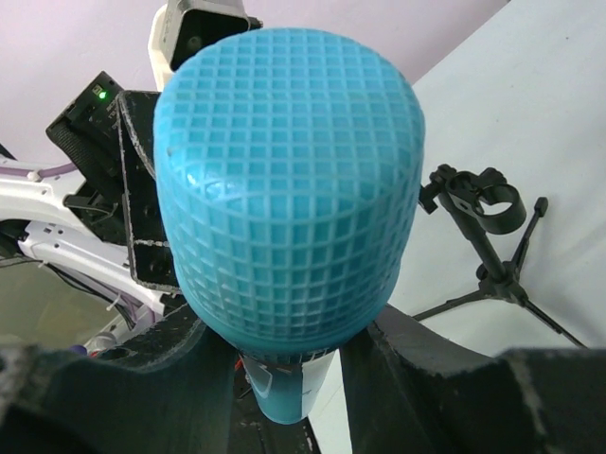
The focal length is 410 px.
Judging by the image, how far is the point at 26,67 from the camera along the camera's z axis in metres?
0.619

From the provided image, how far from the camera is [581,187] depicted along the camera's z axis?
44.7cm

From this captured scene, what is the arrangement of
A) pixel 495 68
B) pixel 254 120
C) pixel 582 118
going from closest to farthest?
pixel 254 120 < pixel 582 118 < pixel 495 68

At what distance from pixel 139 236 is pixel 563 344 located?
36.6 centimetres

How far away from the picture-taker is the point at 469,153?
1.899ft

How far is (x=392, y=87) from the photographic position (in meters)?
0.071

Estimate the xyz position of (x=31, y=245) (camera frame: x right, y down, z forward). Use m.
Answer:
(-0.333, 0.023, 0.484)

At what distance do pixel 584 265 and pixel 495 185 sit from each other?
20.3 centimetres

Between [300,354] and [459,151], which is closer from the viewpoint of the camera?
[300,354]

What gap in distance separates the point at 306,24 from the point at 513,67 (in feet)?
1.145

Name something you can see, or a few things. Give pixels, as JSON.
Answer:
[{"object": "empty ring clip", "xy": [507, 220]}]

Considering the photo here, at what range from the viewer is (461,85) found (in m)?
0.686

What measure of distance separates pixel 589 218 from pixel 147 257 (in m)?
0.428

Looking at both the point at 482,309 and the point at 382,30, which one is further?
the point at 382,30

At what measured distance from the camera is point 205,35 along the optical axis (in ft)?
0.765

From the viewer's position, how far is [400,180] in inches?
2.50

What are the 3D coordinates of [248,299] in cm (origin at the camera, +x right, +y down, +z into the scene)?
(-1.0, 1.3, 7.2)

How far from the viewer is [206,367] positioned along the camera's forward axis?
82 millimetres
